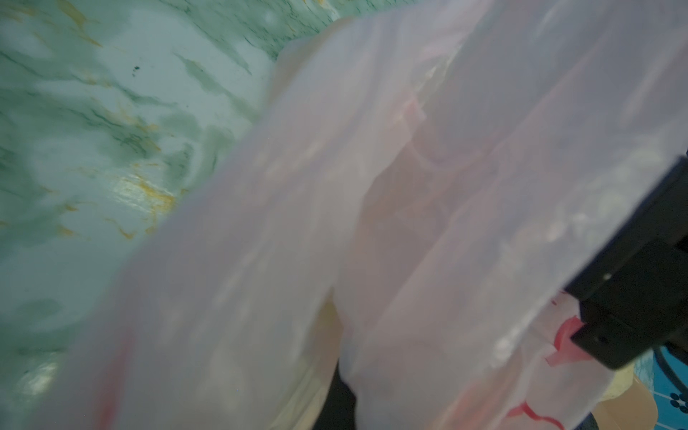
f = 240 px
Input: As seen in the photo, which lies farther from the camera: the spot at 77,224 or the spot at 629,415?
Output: the spot at 629,415
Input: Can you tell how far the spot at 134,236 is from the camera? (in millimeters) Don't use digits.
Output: one hundred ten millimetres
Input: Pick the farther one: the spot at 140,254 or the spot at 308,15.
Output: the spot at 308,15
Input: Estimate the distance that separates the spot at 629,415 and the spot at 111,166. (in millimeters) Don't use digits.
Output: five hundred thirteen millimetres
